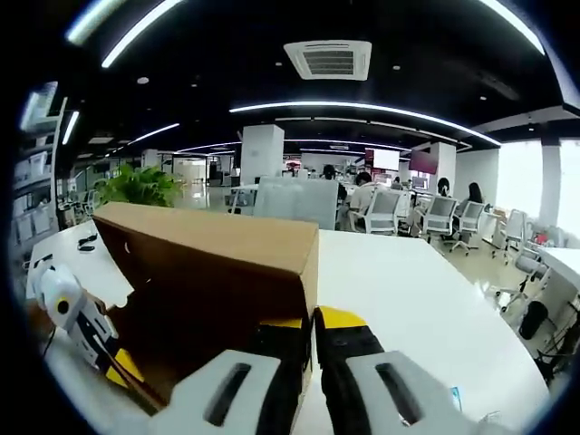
1. From the viewpoint of this shot, is point (405,207) under 6 m away? Write 1 for yes and 0 for no.
1
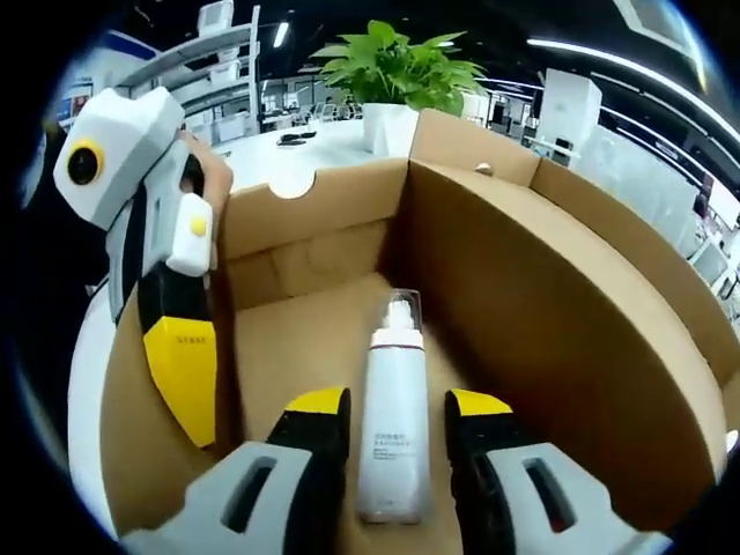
2. From the viewpoint of this shot, is the open brown cardboard shoe box @ (555,266) under 0.1 m away? Write 1 for yes and 0 for no.
1
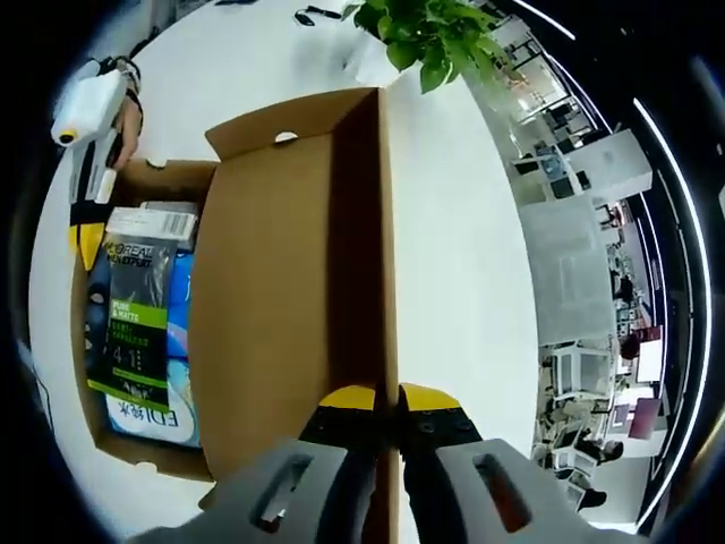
3. From the viewpoint of this shot, is the open brown cardboard shoe box @ (283,282) under 0.3 m away? Write 1 for yes and 0 for no.
1
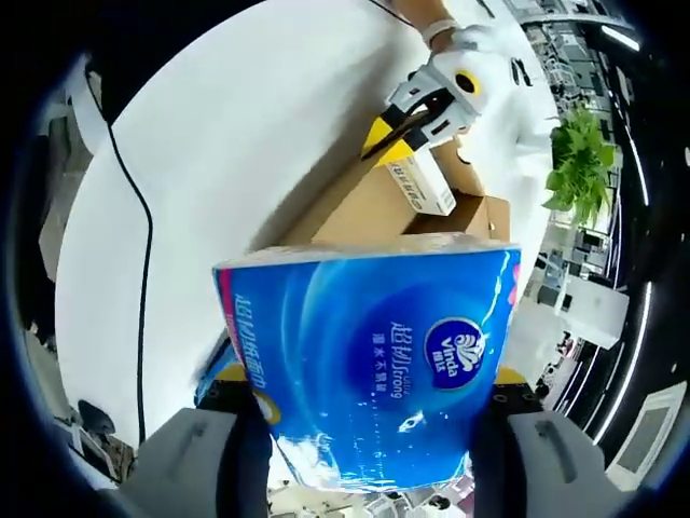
4. From the viewpoint of this shot, is point (487,187) under 0.61 m away? Write 1 for yes and 0 for no.
1
